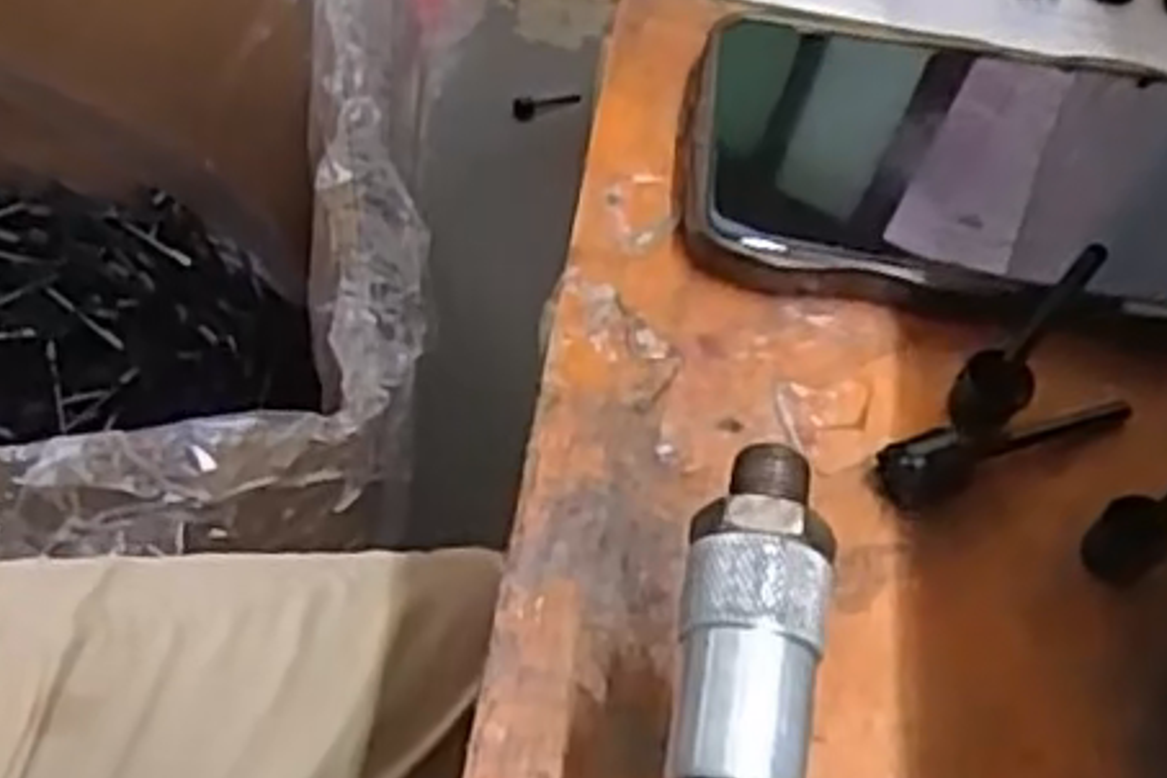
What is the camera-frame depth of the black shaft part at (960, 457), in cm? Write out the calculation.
Opposite edges: (886, 504), (1125, 402)
True size across the view ≈ 5.8 cm
Apparent size = √((1125 - 886)² + (504 - 402)²) = 260 px
Focal length ≈ 1450 px
Depth = focal length × true size / apparent size = 1450 × 5.8 / 260 = 32.3 cm
